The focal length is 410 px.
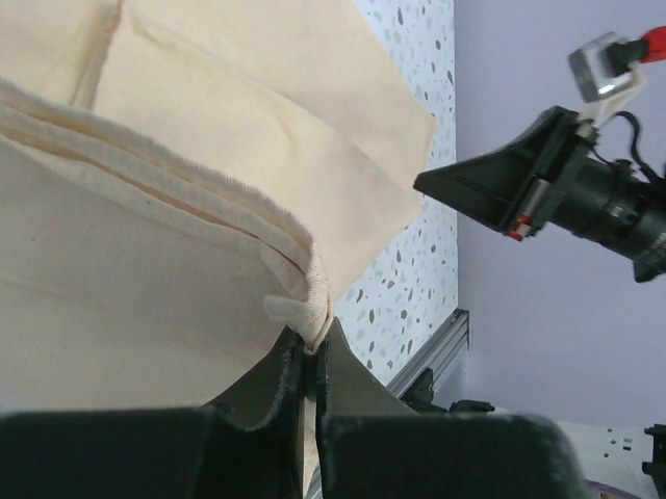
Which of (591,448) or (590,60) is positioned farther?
(591,448)

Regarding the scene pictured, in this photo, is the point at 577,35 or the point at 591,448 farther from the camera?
the point at 577,35

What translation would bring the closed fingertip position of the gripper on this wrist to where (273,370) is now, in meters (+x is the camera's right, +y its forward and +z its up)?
(-0.007, -0.056, -0.002)

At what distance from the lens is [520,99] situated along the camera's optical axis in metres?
0.675

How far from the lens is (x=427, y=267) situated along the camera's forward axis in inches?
27.44

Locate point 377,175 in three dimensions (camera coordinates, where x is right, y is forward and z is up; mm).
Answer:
(47, 510, 98)

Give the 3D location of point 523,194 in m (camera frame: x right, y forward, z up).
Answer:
(0.140, 0.307, 0.044)

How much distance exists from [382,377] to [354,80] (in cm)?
41.7

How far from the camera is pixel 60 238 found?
206 millimetres

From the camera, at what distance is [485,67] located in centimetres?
68.8

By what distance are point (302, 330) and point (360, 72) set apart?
16.95 inches

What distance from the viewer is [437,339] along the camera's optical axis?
0.772 m

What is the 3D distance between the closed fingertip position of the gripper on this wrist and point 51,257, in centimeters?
15.7

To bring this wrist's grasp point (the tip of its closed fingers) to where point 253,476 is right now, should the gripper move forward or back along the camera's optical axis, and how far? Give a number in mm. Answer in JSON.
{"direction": "back", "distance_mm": 98}

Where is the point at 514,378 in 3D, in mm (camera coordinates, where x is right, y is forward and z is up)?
(372, 856, -268)

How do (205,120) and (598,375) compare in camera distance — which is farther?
(598,375)

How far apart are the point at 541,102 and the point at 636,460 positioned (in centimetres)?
52.2

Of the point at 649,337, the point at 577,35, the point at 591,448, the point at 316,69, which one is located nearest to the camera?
the point at 316,69

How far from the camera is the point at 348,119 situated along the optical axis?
46.6 cm

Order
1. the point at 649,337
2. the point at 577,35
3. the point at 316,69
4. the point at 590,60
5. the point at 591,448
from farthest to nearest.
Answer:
the point at 649,337 > the point at 577,35 > the point at 591,448 > the point at 316,69 > the point at 590,60

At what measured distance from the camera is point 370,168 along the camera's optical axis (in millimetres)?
497

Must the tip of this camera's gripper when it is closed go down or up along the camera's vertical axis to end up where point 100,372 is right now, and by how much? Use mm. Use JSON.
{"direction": "down", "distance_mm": 43}

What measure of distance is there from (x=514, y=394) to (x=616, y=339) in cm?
24.5

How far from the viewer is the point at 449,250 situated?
30.31 inches

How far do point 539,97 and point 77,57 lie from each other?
654mm

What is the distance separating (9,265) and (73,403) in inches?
3.36

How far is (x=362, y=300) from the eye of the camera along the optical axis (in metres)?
0.539
